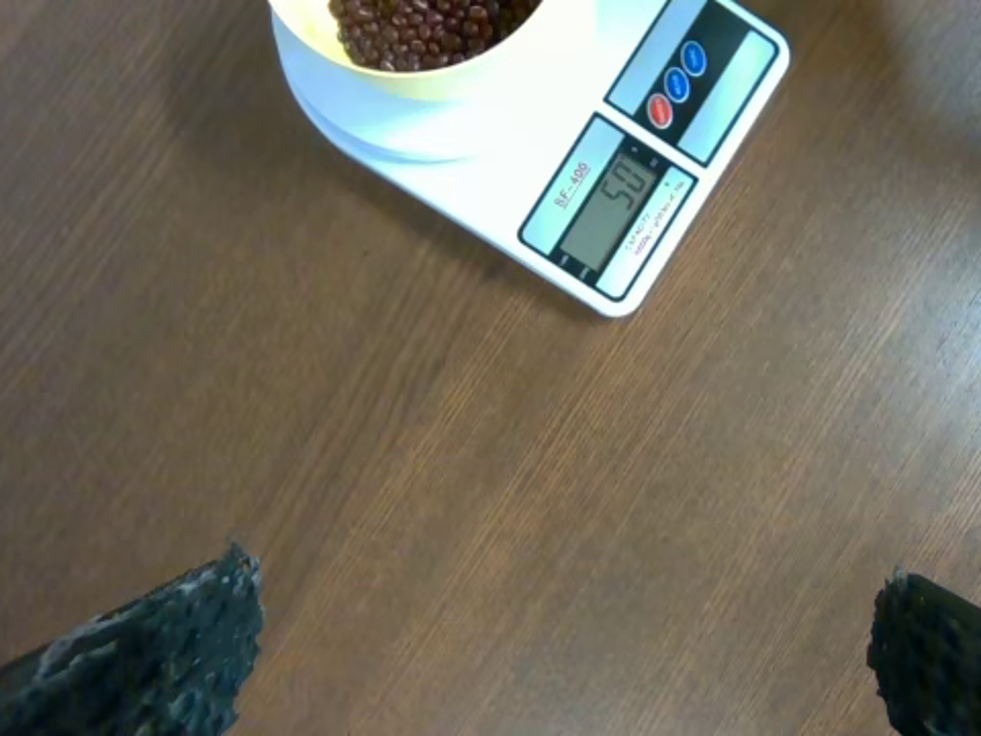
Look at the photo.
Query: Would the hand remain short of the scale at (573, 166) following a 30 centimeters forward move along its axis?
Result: No.
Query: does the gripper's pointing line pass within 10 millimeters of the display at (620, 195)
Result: No.
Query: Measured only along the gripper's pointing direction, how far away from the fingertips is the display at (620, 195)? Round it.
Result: Approximately 9 inches.
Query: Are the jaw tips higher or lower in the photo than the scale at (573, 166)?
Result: Lower.
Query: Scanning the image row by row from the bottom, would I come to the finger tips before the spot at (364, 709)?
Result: No.
